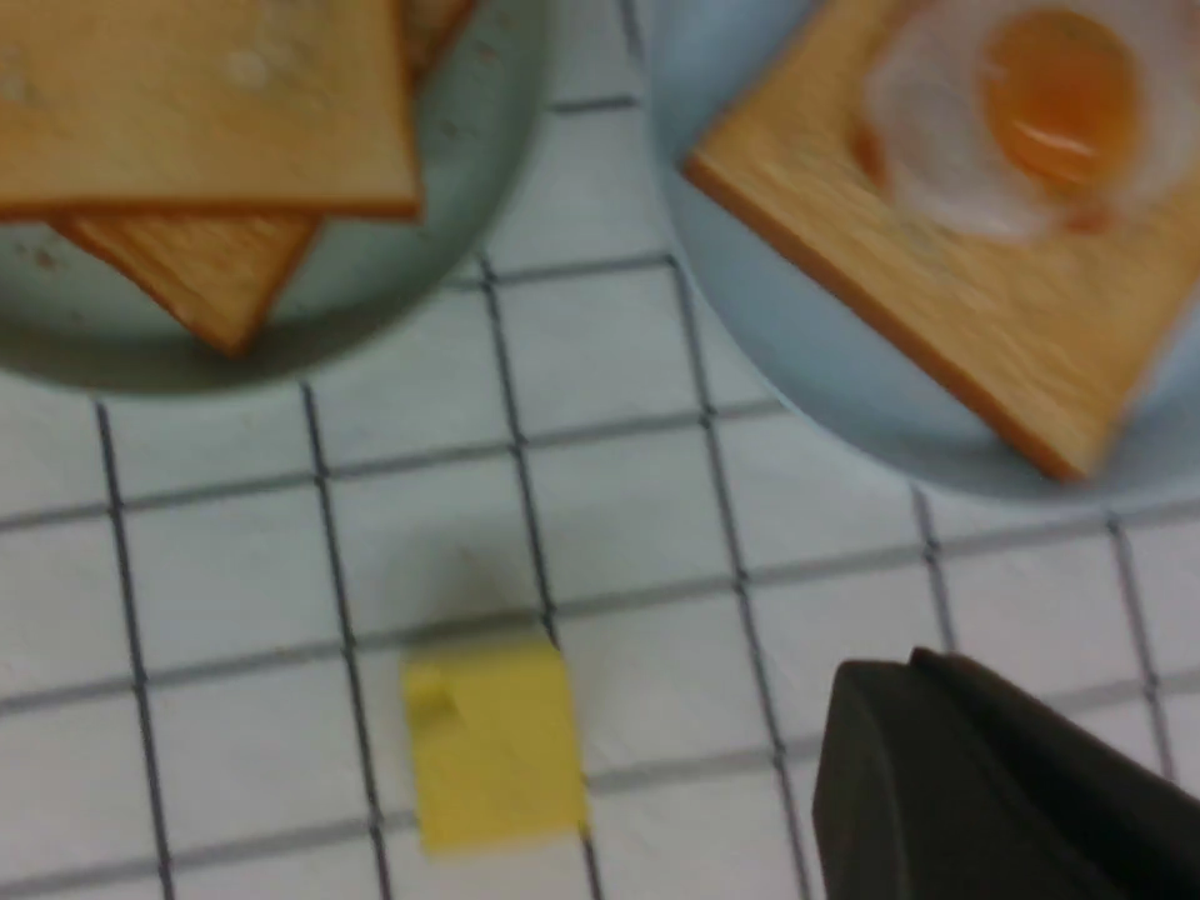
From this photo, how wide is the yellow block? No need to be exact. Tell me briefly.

The yellow block: about 3 cm.

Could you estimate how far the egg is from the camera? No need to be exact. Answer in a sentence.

I'd say 24 cm.

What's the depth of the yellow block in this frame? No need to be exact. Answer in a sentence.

The yellow block sits about 23 cm away.

